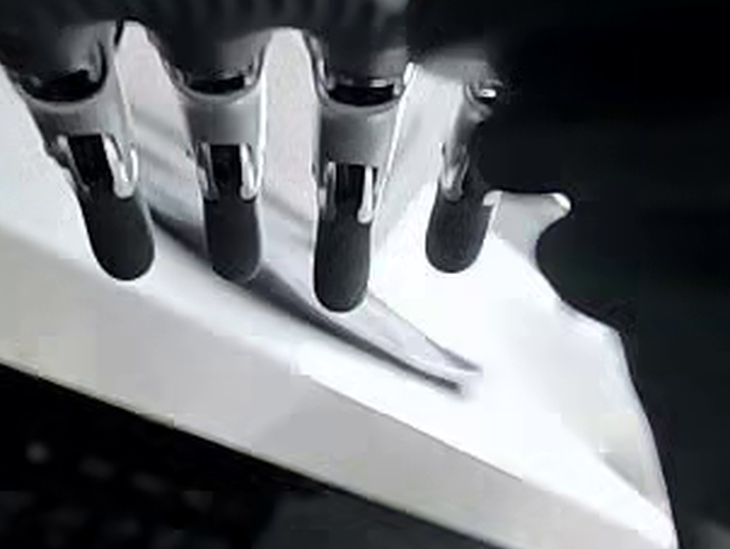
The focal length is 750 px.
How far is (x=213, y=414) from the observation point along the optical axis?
236 millimetres

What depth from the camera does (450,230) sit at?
16.4 centimetres

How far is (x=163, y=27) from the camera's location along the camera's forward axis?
0.271ft

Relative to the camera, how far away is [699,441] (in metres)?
0.088

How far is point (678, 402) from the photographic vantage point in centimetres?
8.7

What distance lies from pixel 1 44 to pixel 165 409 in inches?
6.14

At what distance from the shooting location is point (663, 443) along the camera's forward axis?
95 mm

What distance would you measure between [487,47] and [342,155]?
0.258 feet

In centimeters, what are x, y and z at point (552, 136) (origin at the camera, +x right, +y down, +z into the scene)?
(1.6, -1.1, 6.7)

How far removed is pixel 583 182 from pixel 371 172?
82 mm

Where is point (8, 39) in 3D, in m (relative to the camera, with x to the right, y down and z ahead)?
(-0.038, -0.024, 0.086)

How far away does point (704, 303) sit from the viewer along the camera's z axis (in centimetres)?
7.4

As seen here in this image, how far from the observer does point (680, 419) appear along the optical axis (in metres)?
0.088

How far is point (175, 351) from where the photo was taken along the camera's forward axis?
0.226m

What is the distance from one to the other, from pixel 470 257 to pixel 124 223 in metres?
0.073

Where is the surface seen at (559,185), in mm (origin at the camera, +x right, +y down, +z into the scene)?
(18, -8, 73)

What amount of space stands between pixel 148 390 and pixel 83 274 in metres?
0.039
